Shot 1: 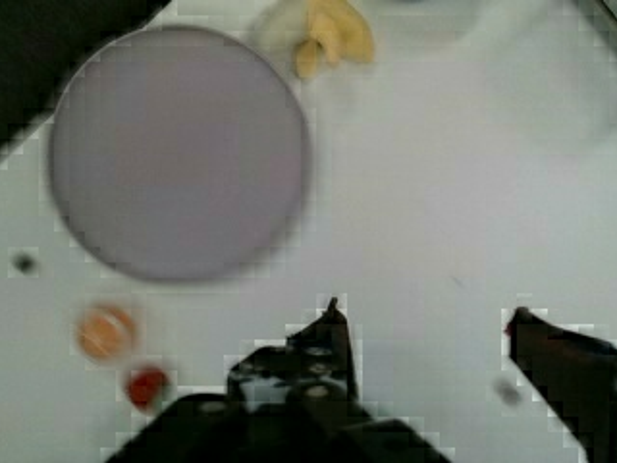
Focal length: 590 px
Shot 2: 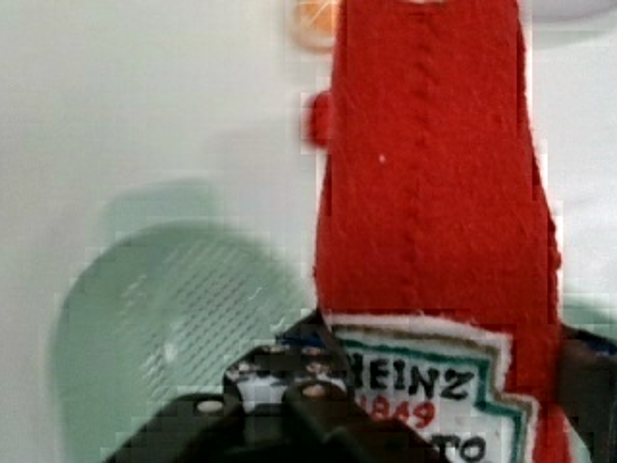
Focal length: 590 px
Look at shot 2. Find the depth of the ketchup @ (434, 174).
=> Estimated at 0.141 m.
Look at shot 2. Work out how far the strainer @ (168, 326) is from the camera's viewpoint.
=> Approximately 0.419 m.
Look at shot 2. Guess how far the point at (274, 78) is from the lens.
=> Roughly 0.429 m from the viewpoint.
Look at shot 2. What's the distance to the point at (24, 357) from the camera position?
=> The point at (24, 357) sits about 0.422 m away.
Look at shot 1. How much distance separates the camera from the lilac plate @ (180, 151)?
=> Depth: 0.534 m.
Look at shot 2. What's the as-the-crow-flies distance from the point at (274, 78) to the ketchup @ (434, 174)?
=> Approximately 0.309 m.
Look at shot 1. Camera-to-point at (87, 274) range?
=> 0.573 m, roughly.
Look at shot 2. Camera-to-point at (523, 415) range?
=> It's about 0.136 m away.
